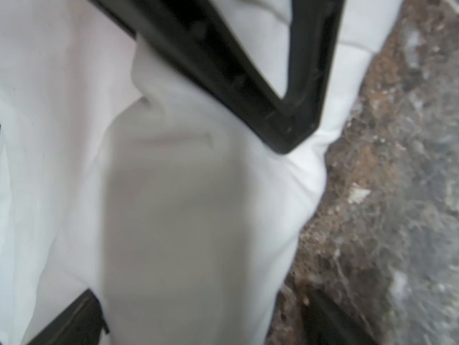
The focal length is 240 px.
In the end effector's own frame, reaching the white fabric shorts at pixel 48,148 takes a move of 10.2 centimetres left, 2.9 centimetres up and 8.1 centimetres forward.
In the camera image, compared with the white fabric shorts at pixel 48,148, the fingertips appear lower.
